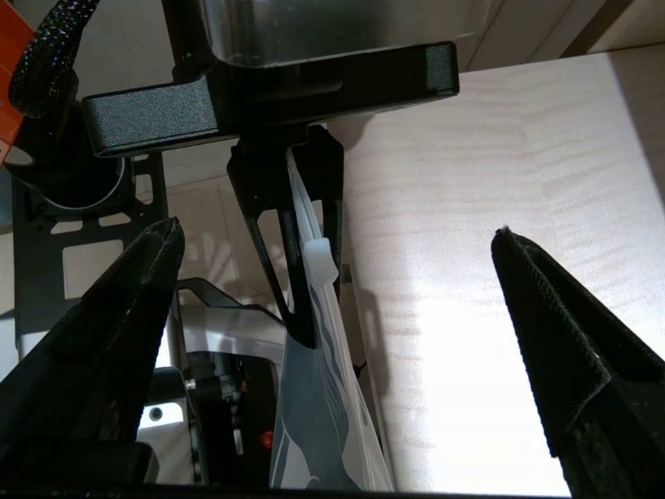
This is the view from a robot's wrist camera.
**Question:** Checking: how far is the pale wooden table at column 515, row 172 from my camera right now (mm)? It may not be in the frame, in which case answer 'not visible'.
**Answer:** 321

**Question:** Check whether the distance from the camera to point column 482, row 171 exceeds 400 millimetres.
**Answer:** No

